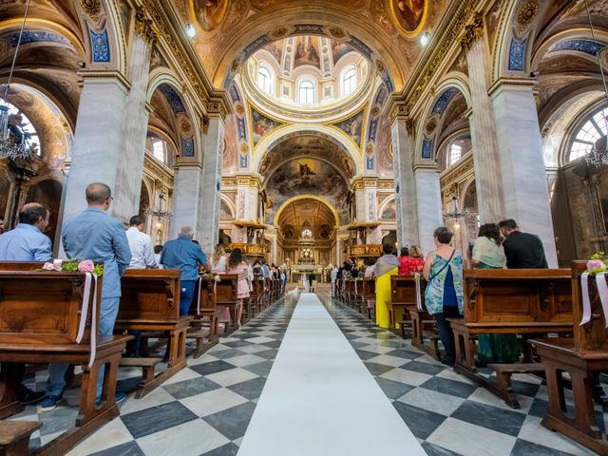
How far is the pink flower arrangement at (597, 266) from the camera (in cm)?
158.0
